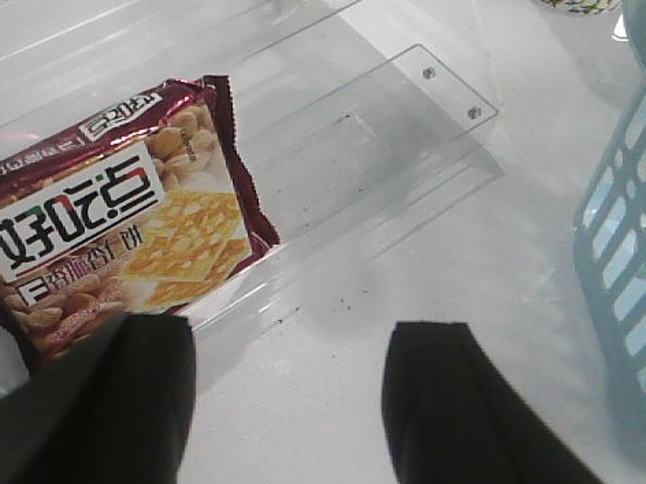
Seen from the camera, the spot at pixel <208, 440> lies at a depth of 13.9 inches.
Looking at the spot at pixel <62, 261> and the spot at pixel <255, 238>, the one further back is the spot at pixel <255, 238>.
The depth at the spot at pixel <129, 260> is 12.7 inches.
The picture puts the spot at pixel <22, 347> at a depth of 12.6 inches.
